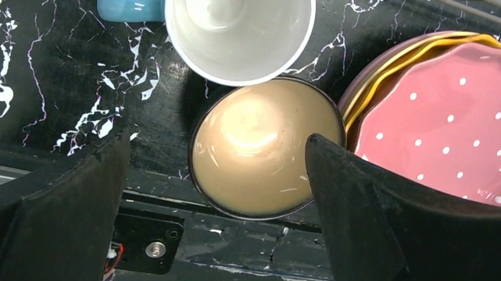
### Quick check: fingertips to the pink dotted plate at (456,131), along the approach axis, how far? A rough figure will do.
Roughly 9 cm

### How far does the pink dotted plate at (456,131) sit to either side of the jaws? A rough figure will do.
Right by 21 cm

